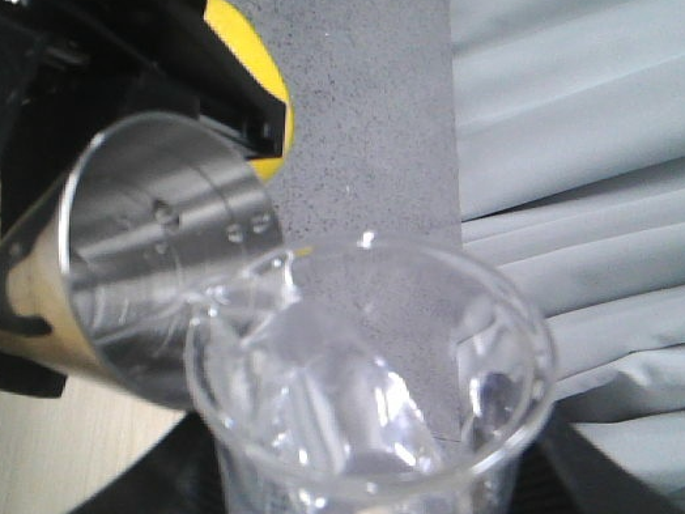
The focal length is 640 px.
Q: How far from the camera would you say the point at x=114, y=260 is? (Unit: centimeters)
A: 11.7 centimeters.
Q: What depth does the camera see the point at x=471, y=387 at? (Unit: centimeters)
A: 11.4 centimeters.
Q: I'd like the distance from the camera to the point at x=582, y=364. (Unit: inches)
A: 19.2 inches.
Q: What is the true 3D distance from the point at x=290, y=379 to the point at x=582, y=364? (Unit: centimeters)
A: 42.2 centimeters.
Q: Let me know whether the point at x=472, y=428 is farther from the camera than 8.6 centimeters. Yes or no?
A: Yes.
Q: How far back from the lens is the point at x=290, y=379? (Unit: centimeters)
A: 11.6 centimeters.
